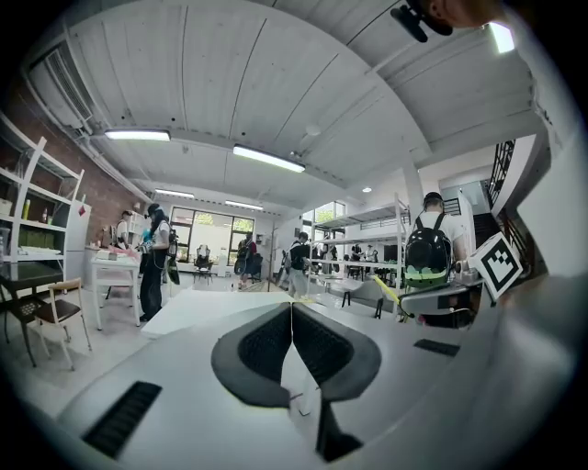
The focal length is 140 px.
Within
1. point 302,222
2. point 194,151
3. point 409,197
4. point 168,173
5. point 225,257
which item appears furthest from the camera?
point 302,222

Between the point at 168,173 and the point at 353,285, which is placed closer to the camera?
the point at 353,285

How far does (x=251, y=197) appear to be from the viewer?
13.174ft

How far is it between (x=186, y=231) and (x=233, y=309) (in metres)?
5.285

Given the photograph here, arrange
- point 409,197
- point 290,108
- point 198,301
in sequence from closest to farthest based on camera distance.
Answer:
point 198,301
point 290,108
point 409,197

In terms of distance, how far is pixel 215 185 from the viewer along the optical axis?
352.9 cm

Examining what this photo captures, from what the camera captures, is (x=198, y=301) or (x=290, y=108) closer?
(x=198, y=301)

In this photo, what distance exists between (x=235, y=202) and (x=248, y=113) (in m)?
2.931

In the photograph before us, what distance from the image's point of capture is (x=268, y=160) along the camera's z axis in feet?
6.603

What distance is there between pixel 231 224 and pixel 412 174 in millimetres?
5574

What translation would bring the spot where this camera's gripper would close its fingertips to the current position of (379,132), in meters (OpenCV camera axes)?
(1.301, -1.603, 1.465)

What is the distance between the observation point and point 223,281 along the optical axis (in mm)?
4294

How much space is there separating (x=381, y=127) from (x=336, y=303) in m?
3.244

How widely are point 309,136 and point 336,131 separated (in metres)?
0.503

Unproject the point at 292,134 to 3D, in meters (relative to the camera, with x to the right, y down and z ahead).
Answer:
(0.010, -1.600, 1.886)

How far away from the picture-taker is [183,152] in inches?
83.14

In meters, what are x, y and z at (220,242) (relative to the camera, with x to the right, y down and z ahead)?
(-2.753, 0.249, 4.959)

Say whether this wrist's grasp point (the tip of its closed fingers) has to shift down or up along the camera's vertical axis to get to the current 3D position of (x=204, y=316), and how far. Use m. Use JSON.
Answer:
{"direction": "down", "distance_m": 0.350}

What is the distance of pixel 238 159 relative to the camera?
2.536m

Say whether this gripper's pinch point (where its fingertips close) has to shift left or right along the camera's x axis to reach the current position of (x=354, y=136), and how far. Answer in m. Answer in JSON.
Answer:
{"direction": "right", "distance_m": 0.952}

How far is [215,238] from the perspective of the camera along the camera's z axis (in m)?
4.907

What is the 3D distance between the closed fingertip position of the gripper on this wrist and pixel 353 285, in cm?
256.2

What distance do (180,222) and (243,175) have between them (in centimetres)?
340.1

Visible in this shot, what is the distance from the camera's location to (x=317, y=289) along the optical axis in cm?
366.9

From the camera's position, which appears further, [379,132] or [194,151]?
[194,151]

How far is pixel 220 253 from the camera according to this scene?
4.941m

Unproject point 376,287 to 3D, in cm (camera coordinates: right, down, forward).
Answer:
(114.3, 70.1, 165.2)
